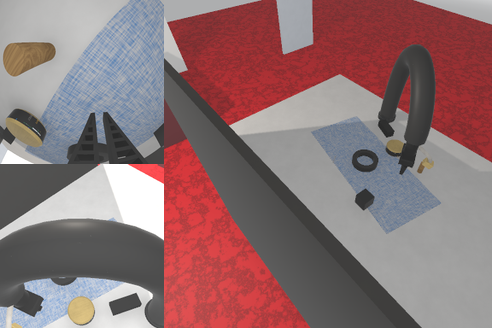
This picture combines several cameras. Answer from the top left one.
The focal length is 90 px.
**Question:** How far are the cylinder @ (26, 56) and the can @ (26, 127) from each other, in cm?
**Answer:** 11.7

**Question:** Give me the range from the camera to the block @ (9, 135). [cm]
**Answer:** 14.4

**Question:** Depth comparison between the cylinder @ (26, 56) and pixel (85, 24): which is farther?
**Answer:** pixel (85, 24)

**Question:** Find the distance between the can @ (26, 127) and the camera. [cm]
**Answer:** 10.4

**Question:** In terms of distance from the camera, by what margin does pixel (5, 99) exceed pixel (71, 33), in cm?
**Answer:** 4.7

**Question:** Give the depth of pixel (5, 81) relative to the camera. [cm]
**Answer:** 11.4

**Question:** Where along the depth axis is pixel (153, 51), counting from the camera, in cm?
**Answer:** 8.0

